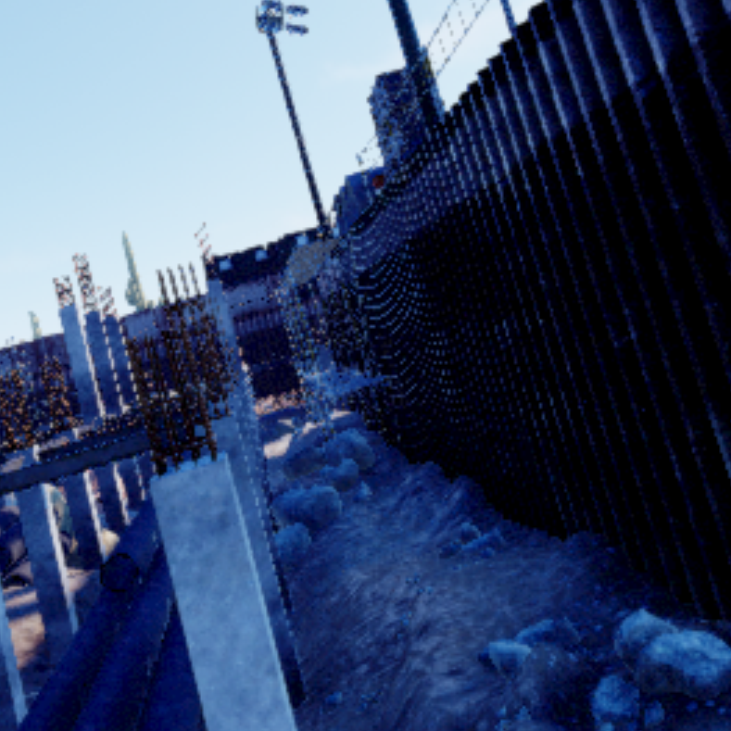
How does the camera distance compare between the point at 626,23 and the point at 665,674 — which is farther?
the point at 665,674

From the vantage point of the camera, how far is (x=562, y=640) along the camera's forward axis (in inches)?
375

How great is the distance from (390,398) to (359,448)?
1.81m

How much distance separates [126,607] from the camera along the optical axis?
17619mm

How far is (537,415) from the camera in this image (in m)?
12.3

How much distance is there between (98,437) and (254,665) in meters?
15.7

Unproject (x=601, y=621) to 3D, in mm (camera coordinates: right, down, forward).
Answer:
(2368, 2426, 9632)

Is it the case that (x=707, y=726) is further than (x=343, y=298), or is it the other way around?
(x=343, y=298)

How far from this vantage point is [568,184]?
28.6ft

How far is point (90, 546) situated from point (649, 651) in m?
22.1

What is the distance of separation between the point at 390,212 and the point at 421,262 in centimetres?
194

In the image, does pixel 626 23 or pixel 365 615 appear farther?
pixel 365 615

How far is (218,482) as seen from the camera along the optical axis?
290 inches

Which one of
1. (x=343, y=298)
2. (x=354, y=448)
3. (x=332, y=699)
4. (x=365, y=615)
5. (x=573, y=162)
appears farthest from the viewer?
(x=343, y=298)

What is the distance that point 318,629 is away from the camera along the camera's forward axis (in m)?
15.4

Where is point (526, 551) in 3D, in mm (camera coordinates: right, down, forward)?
(2205, 2382, 12943)

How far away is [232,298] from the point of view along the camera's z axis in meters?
63.8

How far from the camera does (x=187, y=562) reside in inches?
290

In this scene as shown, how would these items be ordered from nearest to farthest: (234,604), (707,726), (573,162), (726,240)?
(726,240), (707,726), (234,604), (573,162)

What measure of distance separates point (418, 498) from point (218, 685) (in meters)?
13.1

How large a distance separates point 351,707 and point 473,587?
2067 mm

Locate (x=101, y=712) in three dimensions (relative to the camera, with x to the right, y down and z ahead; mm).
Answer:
(-3123, 3926, 11560)

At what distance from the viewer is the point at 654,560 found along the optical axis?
32.4 feet
